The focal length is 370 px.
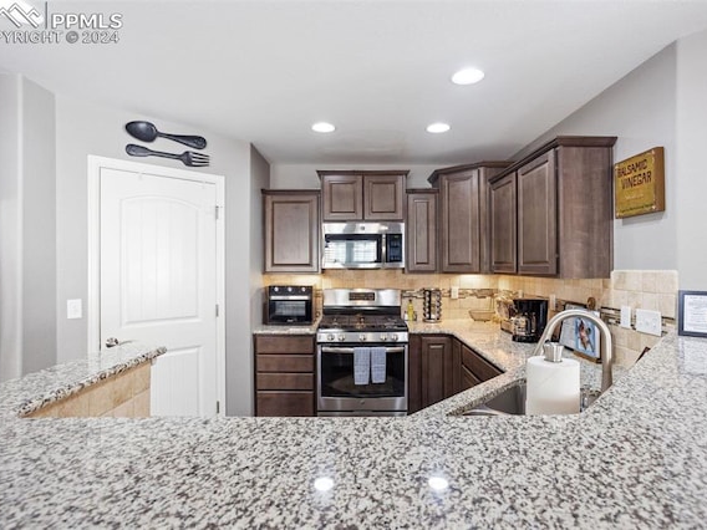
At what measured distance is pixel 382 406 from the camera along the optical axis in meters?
3.06

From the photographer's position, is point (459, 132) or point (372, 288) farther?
point (372, 288)

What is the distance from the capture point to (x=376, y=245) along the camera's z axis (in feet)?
11.1

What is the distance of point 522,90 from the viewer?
6.88ft

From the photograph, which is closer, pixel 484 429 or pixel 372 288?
pixel 484 429

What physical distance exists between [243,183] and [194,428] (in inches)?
103

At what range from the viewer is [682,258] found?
1.57 m

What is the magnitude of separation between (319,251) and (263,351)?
1.00 m

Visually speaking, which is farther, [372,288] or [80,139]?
[372,288]

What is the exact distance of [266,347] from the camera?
3.14m

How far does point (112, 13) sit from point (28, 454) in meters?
1.67

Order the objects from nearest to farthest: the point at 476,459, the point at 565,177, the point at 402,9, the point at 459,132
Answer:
1. the point at 476,459
2. the point at 402,9
3. the point at 565,177
4. the point at 459,132

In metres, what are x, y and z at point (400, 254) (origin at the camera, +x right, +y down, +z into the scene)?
(0.43, -0.10, 3.39)

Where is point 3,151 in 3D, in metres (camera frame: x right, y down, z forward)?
(-1.84, -0.60, 2.01)

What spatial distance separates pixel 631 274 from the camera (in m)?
1.86

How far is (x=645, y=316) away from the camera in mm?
1748

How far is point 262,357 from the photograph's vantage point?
10.3 ft

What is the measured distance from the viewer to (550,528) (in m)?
0.39

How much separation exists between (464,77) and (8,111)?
7.92 feet

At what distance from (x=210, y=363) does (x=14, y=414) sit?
7.29ft

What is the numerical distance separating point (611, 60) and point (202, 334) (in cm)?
304

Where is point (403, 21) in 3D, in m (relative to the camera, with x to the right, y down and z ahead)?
(0.21, -1.01, 1.53)

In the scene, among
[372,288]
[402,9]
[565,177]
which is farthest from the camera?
[372,288]
